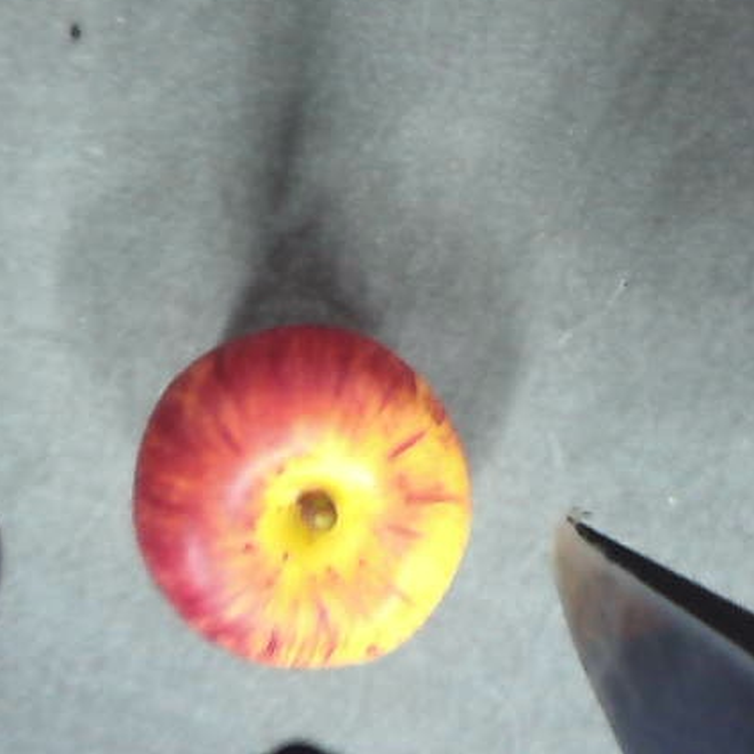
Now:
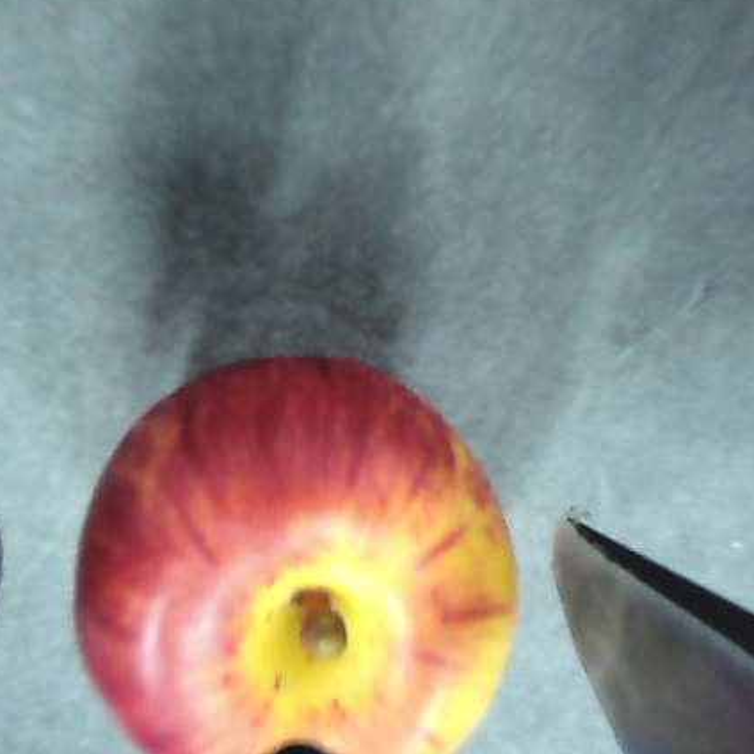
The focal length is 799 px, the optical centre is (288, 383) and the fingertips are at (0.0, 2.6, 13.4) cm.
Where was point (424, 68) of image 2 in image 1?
[396, 116]
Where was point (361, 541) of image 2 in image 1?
[345, 439]
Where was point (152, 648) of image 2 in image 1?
[191, 519]
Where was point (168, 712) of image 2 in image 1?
[202, 570]
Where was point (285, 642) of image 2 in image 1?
[291, 528]
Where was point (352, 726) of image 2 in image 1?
[342, 585]
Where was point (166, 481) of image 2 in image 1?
[203, 396]
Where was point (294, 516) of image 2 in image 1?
[296, 420]
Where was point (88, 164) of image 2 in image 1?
[141, 193]
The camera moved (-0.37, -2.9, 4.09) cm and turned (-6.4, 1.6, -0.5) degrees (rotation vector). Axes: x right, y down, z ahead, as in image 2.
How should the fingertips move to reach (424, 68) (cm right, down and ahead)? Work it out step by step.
Match in image 1: (396, 116)
Lens distortion: small
With the camera's turn undone = (396, 116) rotated by (6.4, -1.6, 0.5) degrees = (381, 15)
Shift in y = 15 - 68 = -53 px
Pixels from centre = 15 - 383 = -368 px
Depth = (focal length * move down - pixels from centre * move ahead) / shift = (799 * (-2.9) - (-368) * 4.09) / (-53) = (-2317.1 - (-1505.12)) / (-53) = -811.98 / (-53) = 15.3 cm
Right of the camera = (x - centre x) * depth / focal length = (424 - 288) * 15.3 / 799 = 2.6 cm
Down from the camera = (y - centre y) * depth / focal length = (68 - 383) * 15.3 / 799 = -6.0 cm
From the fingertips = (right, down, depth) - fingertips = (2.6, -6.0, 15.3) - (0.0, 2.6, 13.4) = (2.6, -8.6, 1.9) cm
Would closing now pinch that exact spot? no
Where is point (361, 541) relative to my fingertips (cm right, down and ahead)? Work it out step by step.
Match in image 1: (345, 439)
Lens distortion: small
With the camera's turn undone = (345, 439) rotated by (6.4, -1.6, 0.5) degrees = (322, 350)
Shift in y = 350 - 541 = -191 px
Pixels from centre = 350 - 383 = -33 px
Depth = (focal length * move down - pixels from centre * move ahead) / shift = (799 * (-2.9) - (-33) * 4.09) / (-191) = (-2317.1 - (-134.97)) / (-191) = -2182.13 / (-191) = 11.4 cm
Right of the camera = (x - centre x) * depth / focal length = (361 - 288) * 11.4 / 799 = 1.0 cm
Down from the camera = (y - centre y) * depth / focal length = (541 - 383) * 11.4 / 799 = 2.3 cm
From the fingertips = (right, down, depth) - fingertips = (1.0, 2.3, 11.4) - (0.0, 2.6, 13.4) = (1.0, -0.3, -2.0) cm
Would closing now pinch that exact spot? maybe
